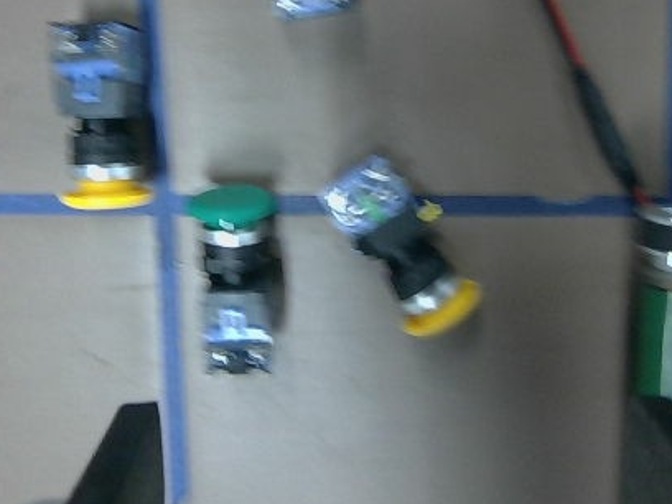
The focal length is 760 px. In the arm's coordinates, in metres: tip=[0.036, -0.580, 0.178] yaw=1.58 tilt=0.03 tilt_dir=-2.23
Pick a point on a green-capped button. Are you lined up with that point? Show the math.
Green-capped button: at (231, 206)
Going straight down, the gripper lands at: (371, 238)
Error right in the picture ≈ -0.060 m
Error up in the picture ≈ 0.016 m
Picture right, in the arm's axes = (cos(yaw), sin(yaw)) = (cos(1.58), sin(1.58)) = (-0.009, 1.000)
Picture up, in the arm's axes = (-sin(yaw), cos(yaw)) = (-1.000, -0.009)
Move = error right * picture right + error up * picture up = -0.060 * (-0.009, 1.000) + 0.016 * (-1.000, -0.009) = (-0.015, -0.060) m
New position = tip + move = (0.036, -0.580) + (-0.015, -0.060) = (0.021, -0.640) m
Distance to move = sqrt((-0.015)^2 + (-0.060)^2) = 0.062 m
Lined up (within 0.02 m)? 0.062 >= 0.02, so no
